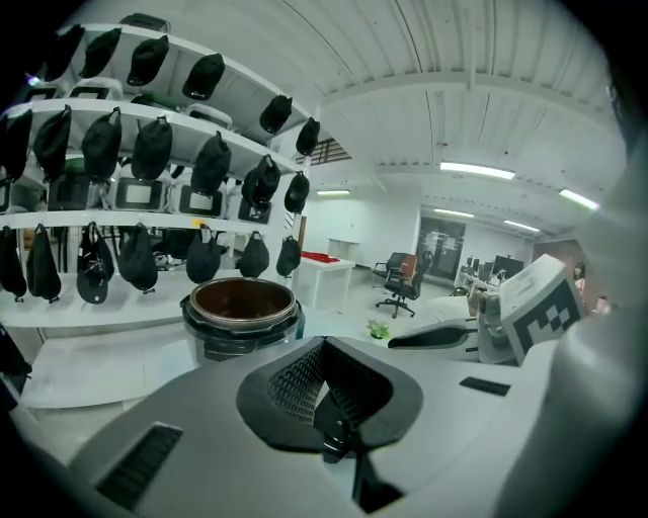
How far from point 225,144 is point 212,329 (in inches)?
27.52

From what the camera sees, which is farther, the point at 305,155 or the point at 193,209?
the point at 305,155

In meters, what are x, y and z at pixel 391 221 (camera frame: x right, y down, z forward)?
(1.953, -1.129, 4.020)

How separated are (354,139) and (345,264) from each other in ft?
7.207

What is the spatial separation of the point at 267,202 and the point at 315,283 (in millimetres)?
888

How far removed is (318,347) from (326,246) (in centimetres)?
486.5

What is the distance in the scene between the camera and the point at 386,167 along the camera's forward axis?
9.624ft

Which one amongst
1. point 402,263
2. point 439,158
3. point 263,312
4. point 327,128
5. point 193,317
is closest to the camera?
point 193,317

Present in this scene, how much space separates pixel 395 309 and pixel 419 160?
2896 mm

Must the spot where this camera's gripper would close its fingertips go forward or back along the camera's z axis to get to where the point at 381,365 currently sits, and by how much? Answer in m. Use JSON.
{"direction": "back", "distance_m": 0.051}

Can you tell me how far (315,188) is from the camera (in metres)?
5.021

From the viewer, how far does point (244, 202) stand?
859 mm

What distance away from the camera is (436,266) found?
166.45 inches

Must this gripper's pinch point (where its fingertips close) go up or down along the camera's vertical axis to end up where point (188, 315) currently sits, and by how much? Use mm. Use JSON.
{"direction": "down", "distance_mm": 39}

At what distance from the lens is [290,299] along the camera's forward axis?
34.4 centimetres

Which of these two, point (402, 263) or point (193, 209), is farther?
point (402, 263)

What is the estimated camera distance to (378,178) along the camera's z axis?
3355 mm

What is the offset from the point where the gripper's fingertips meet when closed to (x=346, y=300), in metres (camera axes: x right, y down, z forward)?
(0.436, 0.661, 2.553)

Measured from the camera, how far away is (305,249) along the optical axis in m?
5.212

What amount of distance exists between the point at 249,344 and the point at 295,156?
122.0cm

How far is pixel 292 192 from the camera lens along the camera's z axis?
2.789 ft

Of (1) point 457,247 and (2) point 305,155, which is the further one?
(1) point 457,247

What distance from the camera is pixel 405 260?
136.19 inches

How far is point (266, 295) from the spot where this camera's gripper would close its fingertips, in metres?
0.331

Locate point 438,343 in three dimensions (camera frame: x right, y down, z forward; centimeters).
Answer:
(15.0, 10.6, 15.4)

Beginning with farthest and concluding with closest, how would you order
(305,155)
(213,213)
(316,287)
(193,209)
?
(316,287) > (305,155) > (213,213) > (193,209)

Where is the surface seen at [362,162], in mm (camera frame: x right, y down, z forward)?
(826, -1990, 2715)
